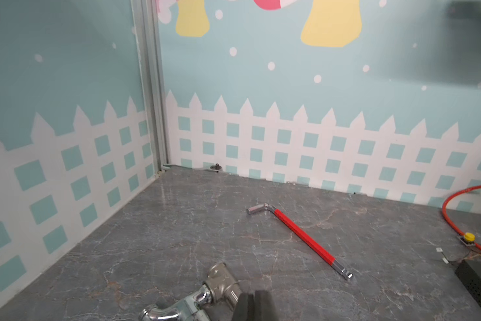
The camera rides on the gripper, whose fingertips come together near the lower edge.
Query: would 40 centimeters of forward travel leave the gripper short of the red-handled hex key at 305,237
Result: no
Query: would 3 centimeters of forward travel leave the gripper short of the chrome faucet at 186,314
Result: yes
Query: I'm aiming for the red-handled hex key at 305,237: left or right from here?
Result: right
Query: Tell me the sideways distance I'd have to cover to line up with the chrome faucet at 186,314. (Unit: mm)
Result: left by 63 millimeters
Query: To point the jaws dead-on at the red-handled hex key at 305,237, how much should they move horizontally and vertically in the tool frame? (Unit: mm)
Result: right by 83 millimeters / down by 136 millimeters
